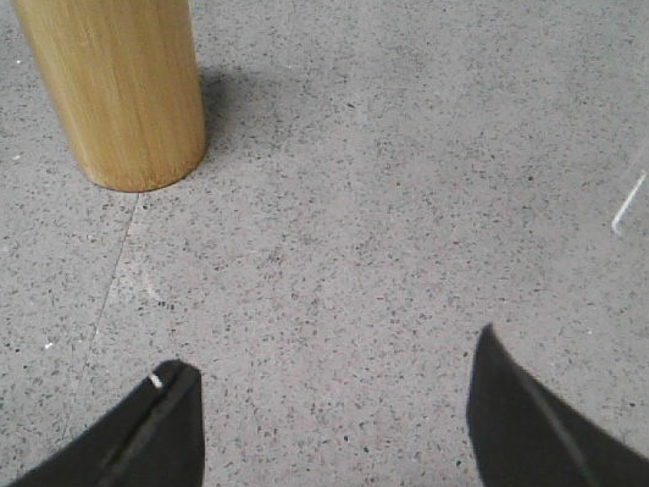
Query: How far away from the viewer does the bamboo holder located at 111,72 sit? In cm, please.
Result: 28.4 cm
Query: between the spot at 75,364 and the spot at 205,6 which is further from camera
Result: the spot at 205,6
Query: the depth at the spot at 381,387? In cm, please.
Result: 29.2 cm
Query: Please tell me the depth of the spot at 192,110 as seen from the camera. In cm, please.
Result: 33.7 cm
Query: What's the spatial distance between the spot at 205,6 and the bamboo holder located at 111,72? In cm, please.
Result: 21.0 cm
Query: Is it the spot at 548,294 or the spot at 445,112 that's farther from the camera?
Result: the spot at 445,112
Query: i need the depth for the spot at 584,202
In cm, please.
Result: 36.5 cm
